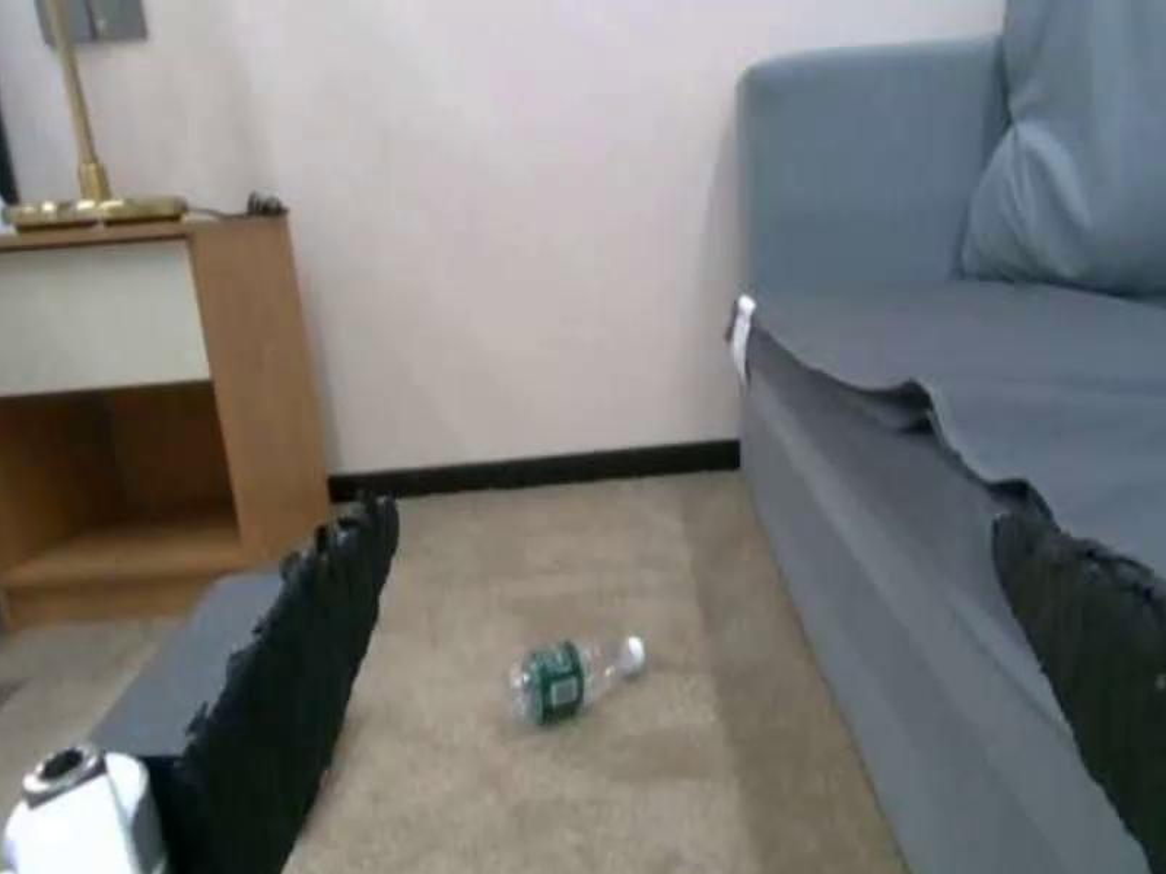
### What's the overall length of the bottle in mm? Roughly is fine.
That's around 176 millimeters.

